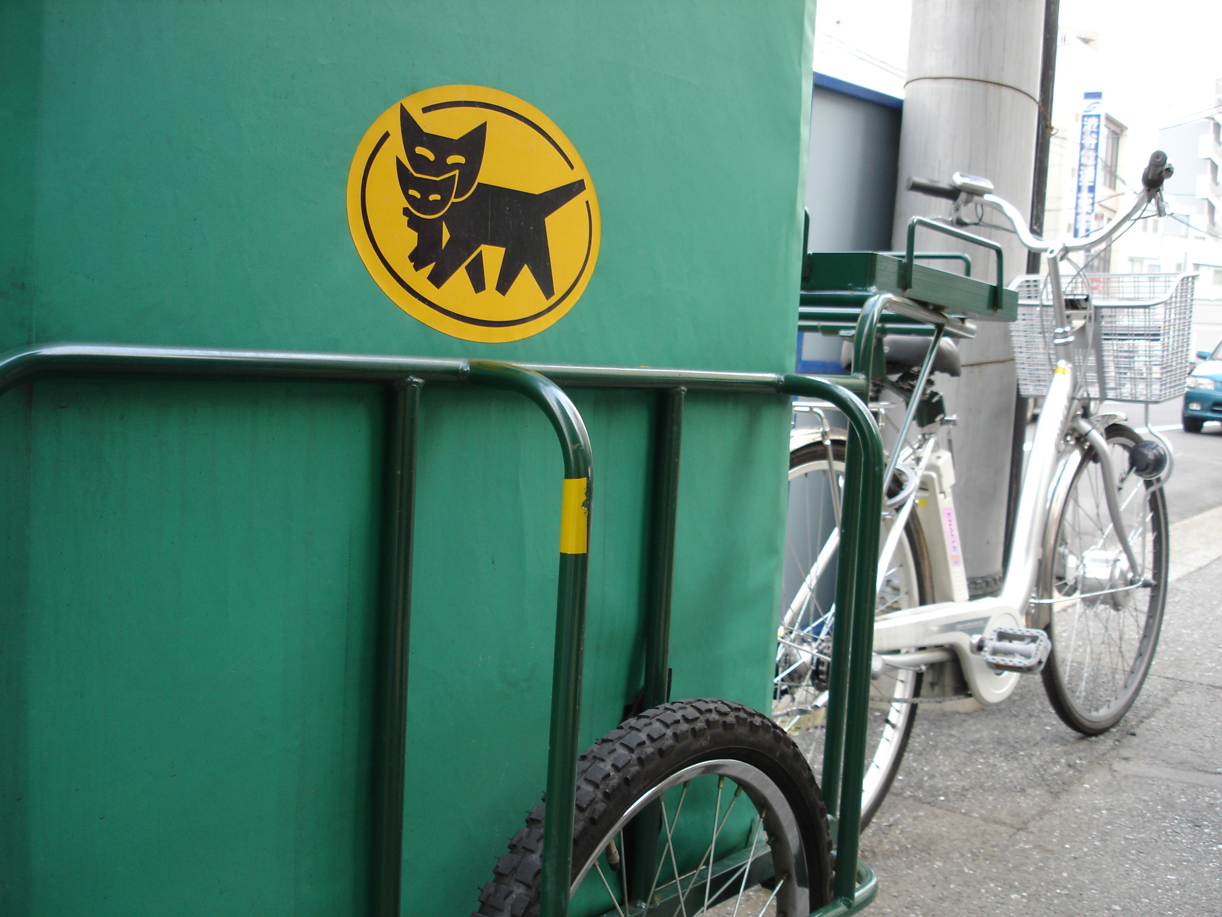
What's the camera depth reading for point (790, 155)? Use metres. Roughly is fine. 1.6
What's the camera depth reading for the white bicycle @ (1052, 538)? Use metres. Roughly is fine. 2.4
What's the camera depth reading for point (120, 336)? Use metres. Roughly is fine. 1.2
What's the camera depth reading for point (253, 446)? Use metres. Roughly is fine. 1.3
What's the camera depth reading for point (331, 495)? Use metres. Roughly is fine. 1.3
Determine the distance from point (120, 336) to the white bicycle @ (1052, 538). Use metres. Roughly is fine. 1.6
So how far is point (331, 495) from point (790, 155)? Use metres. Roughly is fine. 0.6
